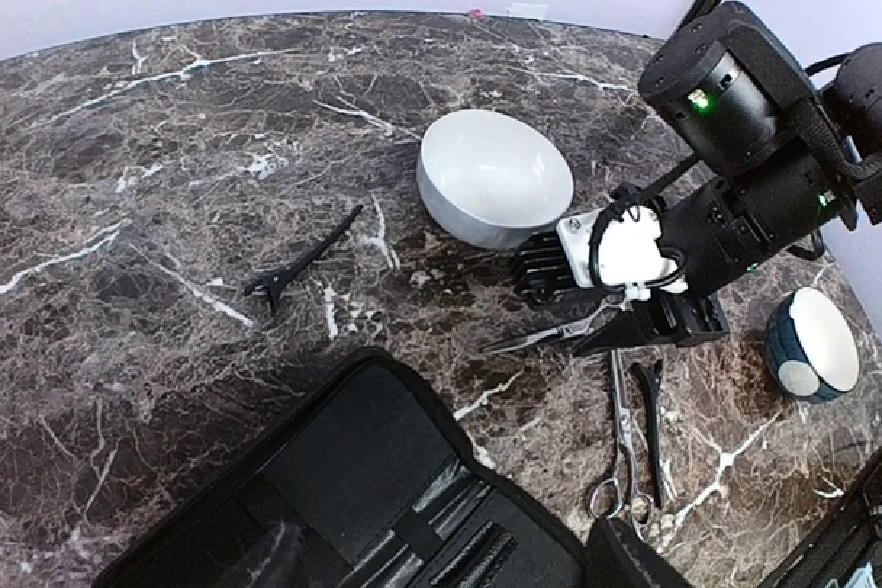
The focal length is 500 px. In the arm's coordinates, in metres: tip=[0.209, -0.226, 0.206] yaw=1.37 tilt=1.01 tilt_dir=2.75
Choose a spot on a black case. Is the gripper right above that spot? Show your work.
Black case: at (360, 519)
Going straight down, the gripper lands at: (351, 558)
Offset right in the picture ≈ 0.004 m
Offset up in the picture ≈ 0.022 m
Picture right, in the arm's axes = (cos(yaw), sin(yaw)) = (cos(1.37), sin(1.37)) = (0.199, 0.980)
Picture up, in the arm's axes = (-sin(yaw), cos(yaw)) = (-0.980, 0.199)
Move = offset right · picture right + offset up · picture up = 0.004 · (0.199, 0.980) + 0.022 · (-0.980, 0.199) = (-0.021, 0.008) m
Goal = tip + move = (0.209, -0.226) + (-0.021, 0.008) = (0.188, -0.218) m
Length of the move = √((-0.021)² + 0.008²) = 0.022 m
Lined up (within 0.02 m)? 0.022 ≥ 0.02, so no
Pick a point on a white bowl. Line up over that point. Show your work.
White bowl: at (493, 180)
Going straight down, the gripper lands at: (351, 558)
Offset right in the picture ≈ 0.092 m
Offset up in the picture ≈ 0.277 m
Picture right, in the arm's axes = (cos(yaw), sin(yaw)) = (cos(1.37), sin(1.37)) = (0.199, 0.980)
Picture up, in the arm's axes = (-sin(yaw), cos(yaw)) = (-0.980, 0.199)
Move = offset right · picture right + offset up · picture up = 0.092 · (0.199, 0.980) + 0.277 · (-0.980, 0.199) = (-0.253, 0.145) m
Goal = tip + move = (0.209, -0.226) + (-0.253, 0.145) = (-0.044, -0.081) m
Length of the move = √((-0.253)² + 0.145²) = 0.292 m
Lined up already (within 0.02 m)? 0.292 ≥ 0.02, so no
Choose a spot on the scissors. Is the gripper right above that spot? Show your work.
Scissors: at (631, 501)
Going straight down, the gripper lands at: (351, 558)
Offset right in the picture ≈ 0.192 m
Offset up in the picture ≈ 0.033 m
Picture right, in the arm's axes = (cos(yaw), sin(yaw)) = (cos(1.37), sin(1.37)) = (0.199, 0.980)
Picture up, in the arm's axes = (-sin(yaw), cos(yaw)) = (-0.980, 0.199)
Move = offset right · picture right + offset up · picture up = 0.192 · (0.199, 0.980) + 0.033 · (-0.980, 0.199) = (0.006, 0.195) m
Goal = tip + move = (0.209, -0.226) + (0.006, 0.195) = (0.215, -0.031) m
Length of the move = √(0.006² + 0.195²) = 0.195 m
Lined up (within 0.02 m)? 0.195 ≥ 0.02, so no
